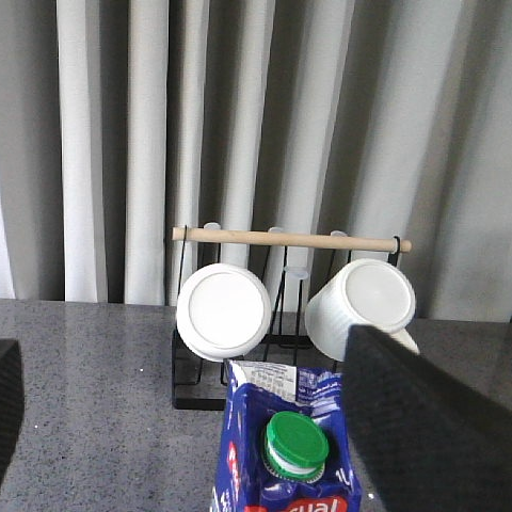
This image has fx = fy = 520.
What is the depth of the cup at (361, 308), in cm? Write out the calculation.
True size ≈ 11.0 cm
Opposite edges: (305, 315), (415, 302)
Size in the image = √((415 - 305)² + (315 - 302)²) = 111 px
Depth = focal length × true size / size in the image = 520 × 11.0 / 111 = 51.5 cm
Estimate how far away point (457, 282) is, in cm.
72.8
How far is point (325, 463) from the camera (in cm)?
25.7
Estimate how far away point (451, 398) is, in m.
0.078
